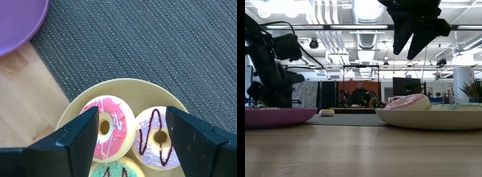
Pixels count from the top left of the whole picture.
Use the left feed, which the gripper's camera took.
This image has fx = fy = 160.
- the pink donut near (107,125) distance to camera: 206 mm
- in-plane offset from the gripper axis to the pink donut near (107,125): Left: 28 mm, down: 60 mm
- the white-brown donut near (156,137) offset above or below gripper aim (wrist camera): Down: 79 mm
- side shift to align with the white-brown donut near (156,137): Right: 36 mm
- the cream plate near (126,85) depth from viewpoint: 228 mm
